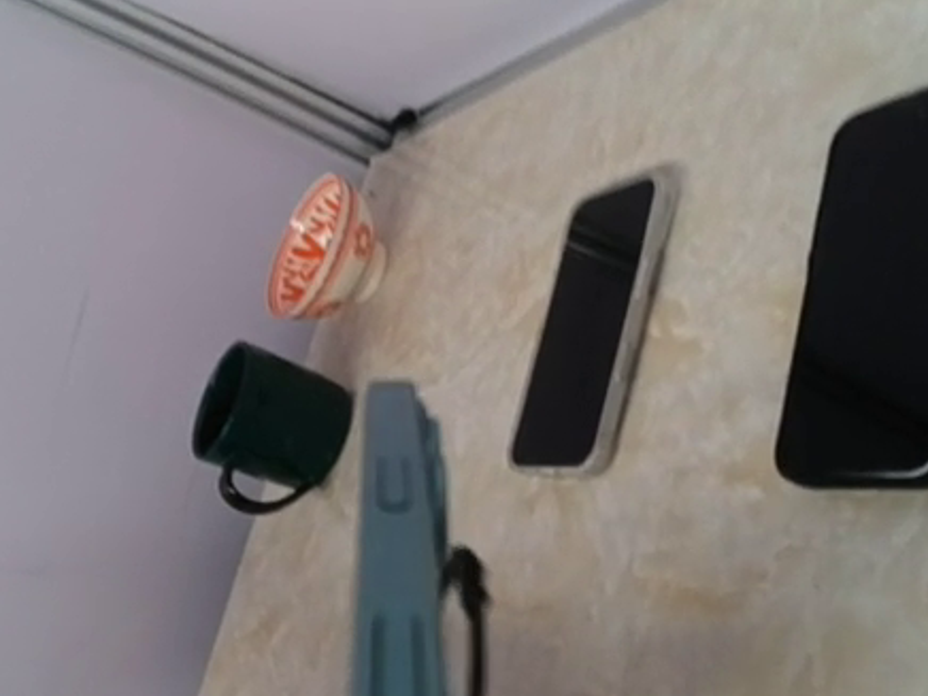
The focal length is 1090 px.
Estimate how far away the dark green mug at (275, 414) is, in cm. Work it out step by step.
Actual size ≈ 10.9 cm
Opposite edges: (236, 507), (297, 364)
Apparent size = √((297 − 236)² + (507 − 364)²) = 155 px
Depth = focal length × actual size ÷ apparent size = 1090 × 10.9 ÷ 155 = 76.7 cm
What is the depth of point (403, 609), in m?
0.095
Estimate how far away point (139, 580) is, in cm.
86.4
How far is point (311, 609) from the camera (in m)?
0.707
